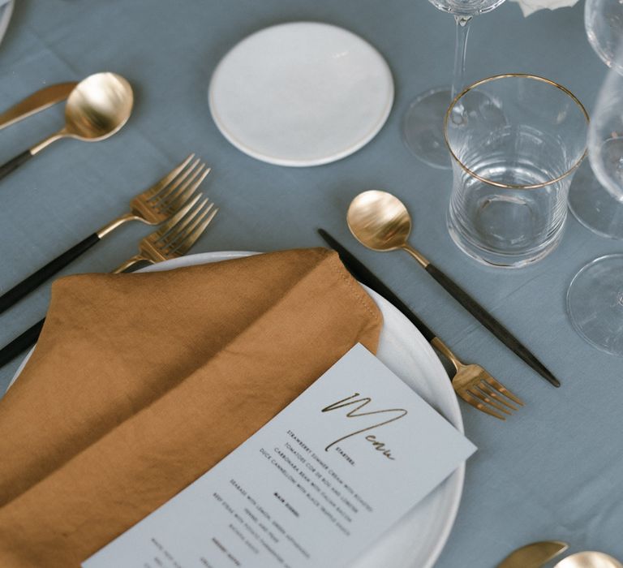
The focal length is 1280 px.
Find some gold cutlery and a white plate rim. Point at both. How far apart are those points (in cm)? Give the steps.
Gold cutlery: at (393, 234), depth ≈ 87.5 cm
White plate rim: at (302, 161), depth ≈ 90.5 cm
Offset across the image ≈ 8.2 cm
Depth offset = 90.5 − 87.5 = 3.0 cm
Total distance = √(offset across the image² + depth offset²) = √(8.2² + 3.0²) = 8.7 cm
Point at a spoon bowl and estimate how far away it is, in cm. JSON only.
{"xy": [98, 106], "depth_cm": 95.1}
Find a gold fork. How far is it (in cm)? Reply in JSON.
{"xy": [174, 234], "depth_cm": 88.9}
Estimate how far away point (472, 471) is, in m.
0.79
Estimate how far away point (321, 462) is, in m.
0.76
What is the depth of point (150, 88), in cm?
97.1
